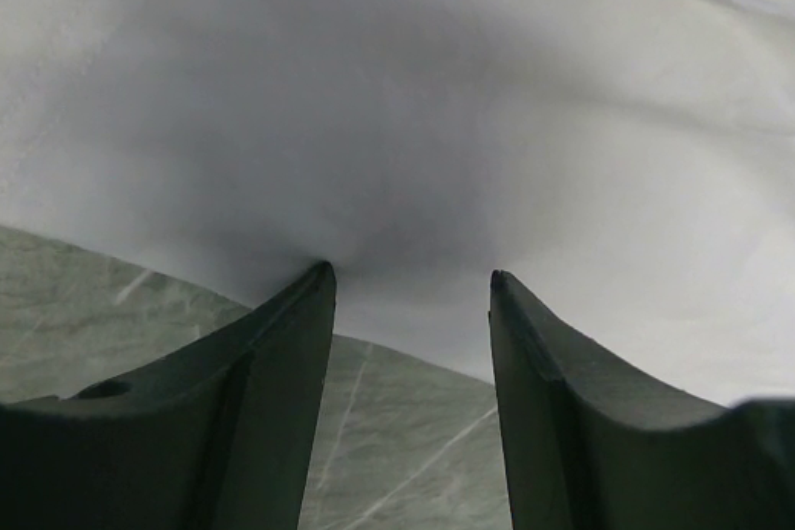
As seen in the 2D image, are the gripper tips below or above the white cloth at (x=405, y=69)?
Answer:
Below.
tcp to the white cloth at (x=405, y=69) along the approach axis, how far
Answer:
19 millimeters.
